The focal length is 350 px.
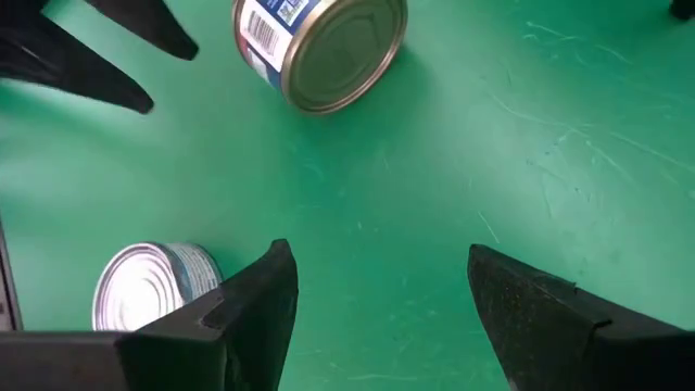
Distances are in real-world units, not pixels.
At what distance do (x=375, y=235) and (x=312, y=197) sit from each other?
1.92 inches

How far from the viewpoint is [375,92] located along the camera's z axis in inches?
8.56

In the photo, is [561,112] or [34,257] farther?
[34,257]

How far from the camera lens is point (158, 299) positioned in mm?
215

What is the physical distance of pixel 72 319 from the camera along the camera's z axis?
0.957 ft

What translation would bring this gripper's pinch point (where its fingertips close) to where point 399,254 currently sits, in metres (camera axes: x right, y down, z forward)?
(0.015, 0.013, 0.086)

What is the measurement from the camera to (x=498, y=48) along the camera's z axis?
19.2 centimetres

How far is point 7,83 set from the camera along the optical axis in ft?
1.29

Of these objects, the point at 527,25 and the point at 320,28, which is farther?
the point at 527,25

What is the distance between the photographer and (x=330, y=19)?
0.15 metres

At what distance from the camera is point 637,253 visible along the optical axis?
15.4cm

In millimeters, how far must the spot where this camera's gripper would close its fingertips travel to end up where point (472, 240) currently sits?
89

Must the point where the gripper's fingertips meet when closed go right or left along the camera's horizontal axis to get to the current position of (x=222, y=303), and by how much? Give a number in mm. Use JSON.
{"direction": "left", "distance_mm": 35}

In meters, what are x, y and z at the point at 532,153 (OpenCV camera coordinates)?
(0.091, -0.022, 0.177)

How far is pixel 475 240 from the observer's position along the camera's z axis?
0.18 m

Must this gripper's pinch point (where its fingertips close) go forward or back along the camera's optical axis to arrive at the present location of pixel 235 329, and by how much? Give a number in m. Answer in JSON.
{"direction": "back", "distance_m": 0.048}

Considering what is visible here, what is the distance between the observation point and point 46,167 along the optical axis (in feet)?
1.12

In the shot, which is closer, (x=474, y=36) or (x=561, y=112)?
(x=561, y=112)

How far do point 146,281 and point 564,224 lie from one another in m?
0.24

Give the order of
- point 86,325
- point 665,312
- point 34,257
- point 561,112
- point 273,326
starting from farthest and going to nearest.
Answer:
point 34,257 > point 86,325 > point 561,112 > point 665,312 > point 273,326

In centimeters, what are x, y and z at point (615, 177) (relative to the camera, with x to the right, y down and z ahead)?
(12.2, -0.9, 16.2)

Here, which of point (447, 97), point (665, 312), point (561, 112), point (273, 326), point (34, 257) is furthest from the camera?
point (34, 257)

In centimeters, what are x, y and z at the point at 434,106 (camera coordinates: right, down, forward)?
(4.7, -5.2, 20.1)

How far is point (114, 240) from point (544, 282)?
12.58 inches

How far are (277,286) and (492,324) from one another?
0.06 m

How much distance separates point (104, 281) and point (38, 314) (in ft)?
0.47

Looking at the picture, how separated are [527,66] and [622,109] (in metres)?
0.05
